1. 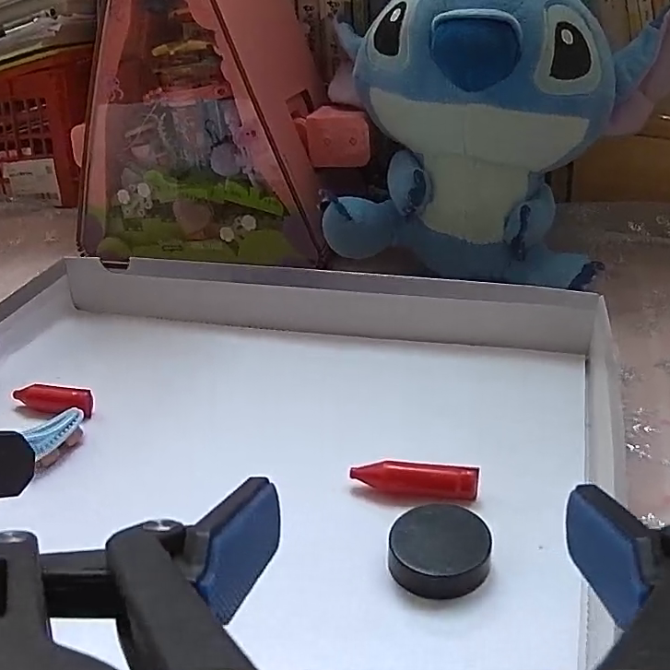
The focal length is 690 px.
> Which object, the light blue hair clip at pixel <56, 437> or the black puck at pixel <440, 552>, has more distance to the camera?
the light blue hair clip
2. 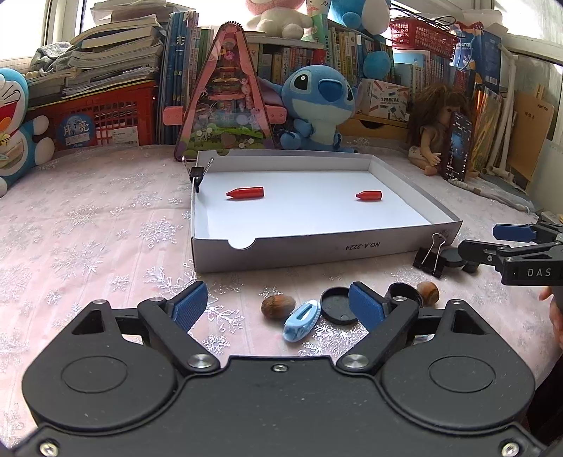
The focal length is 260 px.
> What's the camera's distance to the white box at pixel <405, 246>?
about 25.0 cm
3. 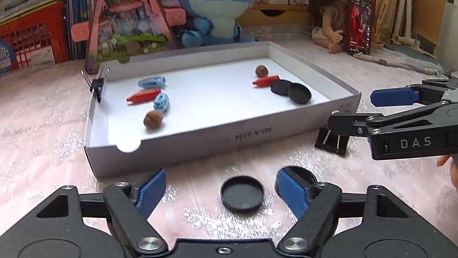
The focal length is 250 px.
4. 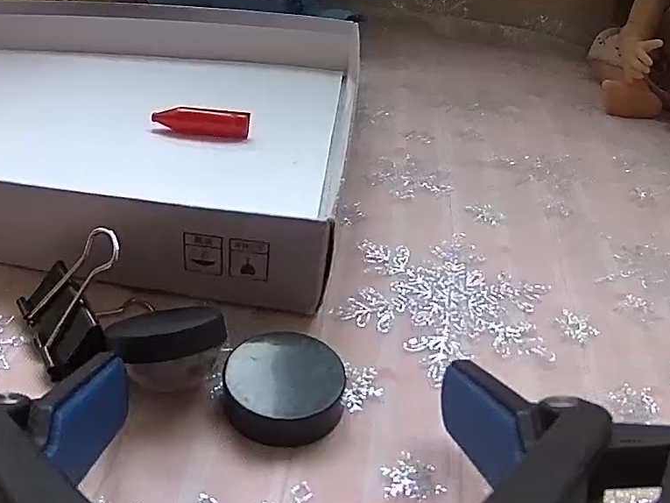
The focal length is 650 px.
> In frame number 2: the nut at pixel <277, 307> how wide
about 2.3 cm
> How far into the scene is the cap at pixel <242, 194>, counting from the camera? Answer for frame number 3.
about 18.0 cm
